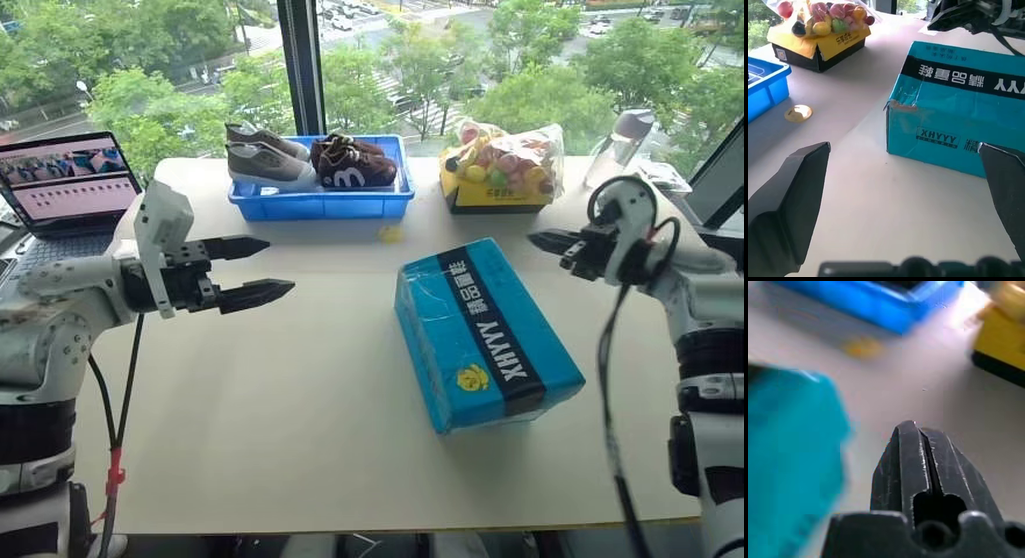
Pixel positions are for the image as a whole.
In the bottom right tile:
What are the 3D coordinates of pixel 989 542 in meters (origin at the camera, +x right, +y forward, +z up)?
(0.022, 0.052, -0.026)

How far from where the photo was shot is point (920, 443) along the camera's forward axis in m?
0.077

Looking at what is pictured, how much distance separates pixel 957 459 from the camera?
71 millimetres

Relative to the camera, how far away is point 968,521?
2.26 inches

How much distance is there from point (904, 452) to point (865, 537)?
0.027 metres

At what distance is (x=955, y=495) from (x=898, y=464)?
0.017 metres

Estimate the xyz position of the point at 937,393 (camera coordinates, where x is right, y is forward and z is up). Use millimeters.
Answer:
(59, 288, 30)

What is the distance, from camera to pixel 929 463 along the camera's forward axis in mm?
71

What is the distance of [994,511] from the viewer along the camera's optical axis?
60mm

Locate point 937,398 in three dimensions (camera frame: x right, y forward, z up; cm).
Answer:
(5.7, 28.3, 2.3)

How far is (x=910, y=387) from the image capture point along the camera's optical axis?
0.293 metres

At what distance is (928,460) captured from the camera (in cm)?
7.2

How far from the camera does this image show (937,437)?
8.0cm

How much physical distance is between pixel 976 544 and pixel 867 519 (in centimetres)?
2.4

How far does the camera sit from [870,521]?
2.24 inches
